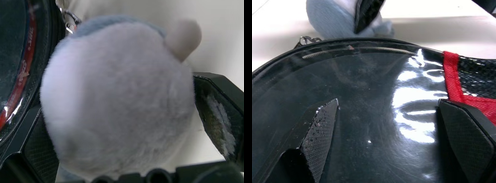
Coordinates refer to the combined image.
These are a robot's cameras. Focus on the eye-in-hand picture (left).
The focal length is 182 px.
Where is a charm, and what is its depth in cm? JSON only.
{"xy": [121, 95], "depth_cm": 6.6}
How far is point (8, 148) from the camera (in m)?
0.062
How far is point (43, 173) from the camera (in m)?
0.066
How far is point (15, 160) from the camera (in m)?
0.060
